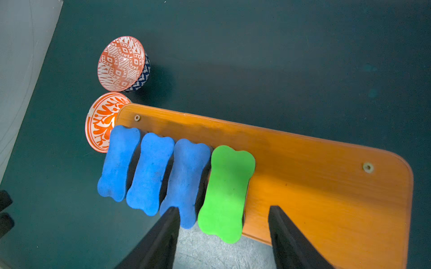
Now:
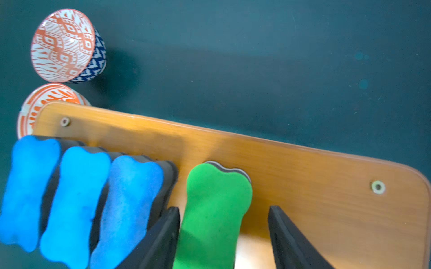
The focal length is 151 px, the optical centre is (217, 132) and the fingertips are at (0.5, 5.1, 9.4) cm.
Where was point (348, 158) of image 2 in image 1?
[345, 146]
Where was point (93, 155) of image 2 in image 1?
[162, 138]
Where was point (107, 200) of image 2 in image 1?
[172, 168]
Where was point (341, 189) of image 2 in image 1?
[338, 168]
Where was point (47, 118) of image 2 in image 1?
[124, 115]
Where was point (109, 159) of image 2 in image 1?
[173, 141]
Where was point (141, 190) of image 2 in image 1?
[195, 161]
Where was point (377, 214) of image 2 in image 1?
[367, 188]
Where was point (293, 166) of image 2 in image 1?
[301, 151]
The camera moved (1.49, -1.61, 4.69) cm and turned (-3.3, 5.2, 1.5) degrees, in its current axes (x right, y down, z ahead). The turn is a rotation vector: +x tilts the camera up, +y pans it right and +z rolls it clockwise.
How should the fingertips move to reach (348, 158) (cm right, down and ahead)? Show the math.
In image 1: (345, 146)
Lens distortion: small
Corrected for the turn = (345, 146) rotated by (3.3, -5.2, -1.5) degrees = (323, 134)
Shift in x = 323 - 348 = -25 px
Pixels from centre = 323 - 217 = 106 px
Depth = (focal length × move right - pixels from centre × move ahead) / shift = (151 × 1.49 - 106 × 4.69) / (-25) = (224.99 - 497.14) / (-25) = -272.15 / (-25) = 10.9 cm
Right of the camera = (x - centre x) × depth / focal length = (348 - 217) × 10.9 / 151 = 9.5 cm
Down from the camera = (y - centre y) × depth / focal length = (158 - 132) × 10.9 / 151 = 1.9 cm
Offset = (right, down, depth) - fingertips = (9.5, 1.9, 10.9) - (0.5, 5.1, 9.4) = (9.0, -3.2, 1.5) cm
Between the fingers? no
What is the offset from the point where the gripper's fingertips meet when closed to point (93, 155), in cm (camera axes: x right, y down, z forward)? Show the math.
In image 1: (162, 138)
Lens distortion: small
Corrected for the turn = (162, 138) rotated by (3.3, -5.2, -1.5) degrees = (146, 131)
Shift in x = 146 - 93 = 53 px
Pixels from centre = 146 - 217 = -71 px
Depth = (focal length × move right - pixels from centre × move ahead) / shift = (151 × 1.49 - (-71) × 4.69) / 53 = (224.99 - (-332.99)) / 53 = 557.98 / 53 = 10.5 cm
Right of the camera = (x - centre x) × depth / focal length = (93 - 217) × 10.5 / 151 = -8.6 cm
Down from the camera = (y - centre y) × depth / focal length = (155 - 132) × 10.5 / 151 = 1.6 cm
Offset = (right, down, depth) - fingertips = (-8.6, 1.6, 10.5) - (0.5, 5.1, 9.4) = (-9.1, -3.5, 1.1) cm
Between the fingers? no
